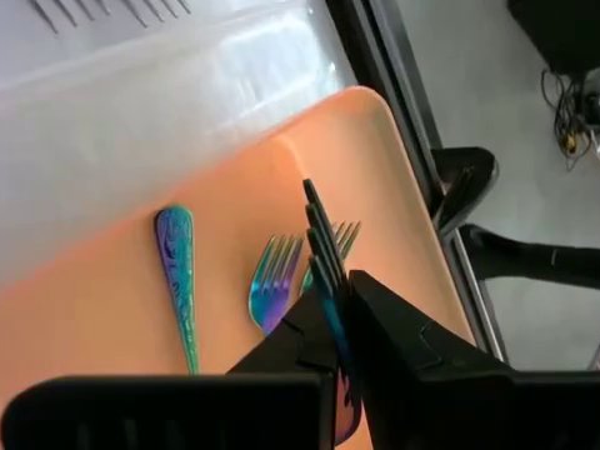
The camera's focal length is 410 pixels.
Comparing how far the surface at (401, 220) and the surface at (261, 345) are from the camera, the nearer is the surface at (261, 345).
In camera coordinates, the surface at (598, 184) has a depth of 255.3 cm.
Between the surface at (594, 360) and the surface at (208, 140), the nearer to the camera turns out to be the surface at (208, 140).
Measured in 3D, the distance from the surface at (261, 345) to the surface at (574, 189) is 283.4 cm.
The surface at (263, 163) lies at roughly 21.3 cm from the camera.
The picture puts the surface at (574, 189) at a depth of 236.6 cm.
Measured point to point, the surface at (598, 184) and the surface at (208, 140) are 307.7 cm apart.
